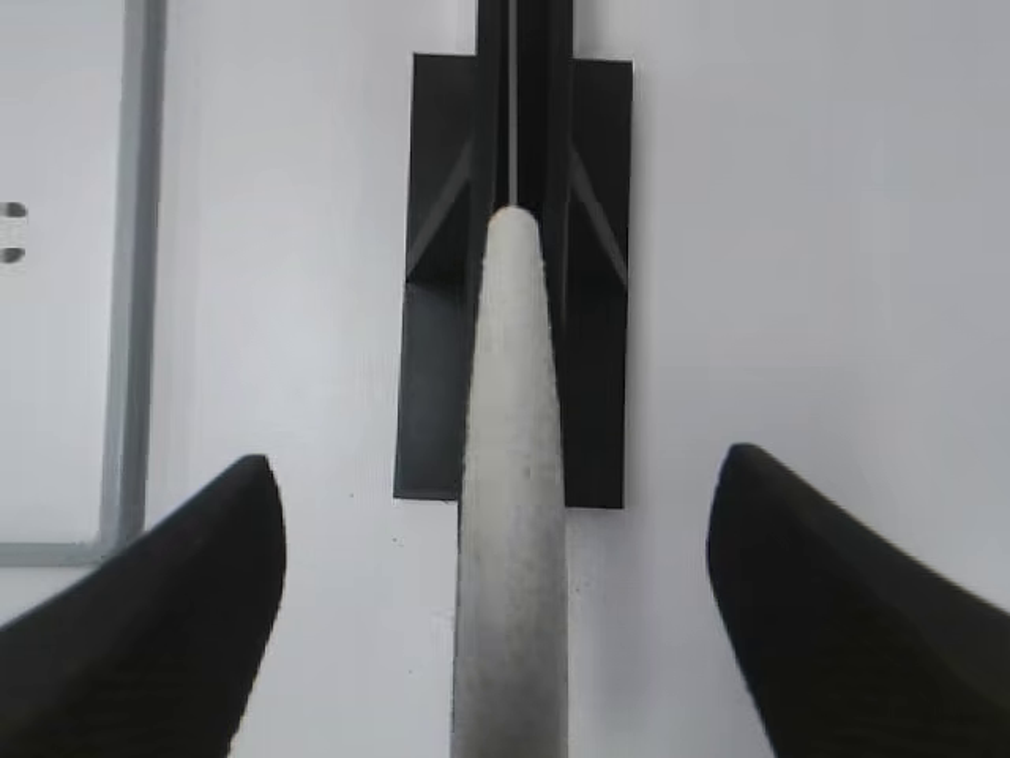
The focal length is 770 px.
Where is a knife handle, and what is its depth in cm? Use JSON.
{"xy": [508, 506], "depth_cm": 12.9}
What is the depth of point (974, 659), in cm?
6.7
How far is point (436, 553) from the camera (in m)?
0.27
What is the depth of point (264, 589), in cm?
11.0
